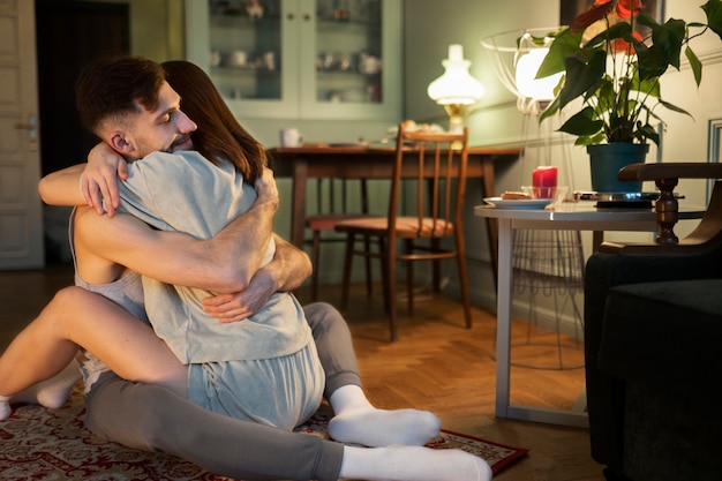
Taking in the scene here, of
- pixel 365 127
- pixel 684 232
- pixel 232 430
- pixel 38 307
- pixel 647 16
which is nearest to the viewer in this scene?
pixel 232 430

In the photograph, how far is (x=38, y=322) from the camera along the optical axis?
1611 mm

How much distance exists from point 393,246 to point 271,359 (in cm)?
155

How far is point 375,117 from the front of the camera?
4.63 m

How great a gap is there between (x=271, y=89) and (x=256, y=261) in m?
3.16

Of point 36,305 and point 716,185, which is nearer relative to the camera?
point 716,185

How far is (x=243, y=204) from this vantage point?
1.49 meters

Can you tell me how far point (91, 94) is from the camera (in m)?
1.35

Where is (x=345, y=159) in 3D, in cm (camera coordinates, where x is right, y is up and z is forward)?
(-7, 34, 310)

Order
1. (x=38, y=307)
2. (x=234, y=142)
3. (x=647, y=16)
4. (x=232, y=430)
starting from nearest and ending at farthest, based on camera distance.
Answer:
(x=232, y=430), (x=234, y=142), (x=647, y=16), (x=38, y=307)

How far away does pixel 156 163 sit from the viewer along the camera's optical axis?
1.33 metres

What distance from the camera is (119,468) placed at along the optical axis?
5.20ft

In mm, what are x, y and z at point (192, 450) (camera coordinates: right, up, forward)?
(-285, -354, 1249)

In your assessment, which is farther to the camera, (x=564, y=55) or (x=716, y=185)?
(x=564, y=55)

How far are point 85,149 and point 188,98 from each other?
6.10m

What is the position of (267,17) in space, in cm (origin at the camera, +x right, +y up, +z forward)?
(-56, 133, 442)

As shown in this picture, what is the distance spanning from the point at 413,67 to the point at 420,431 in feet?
11.0

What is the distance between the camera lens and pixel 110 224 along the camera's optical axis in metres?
1.36

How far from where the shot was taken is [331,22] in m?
4.54

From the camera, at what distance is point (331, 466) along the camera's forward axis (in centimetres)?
123

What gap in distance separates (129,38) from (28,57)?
4.33 feet

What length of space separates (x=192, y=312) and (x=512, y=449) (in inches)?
31.3

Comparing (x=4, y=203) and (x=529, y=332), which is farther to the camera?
(x=4, y=203)
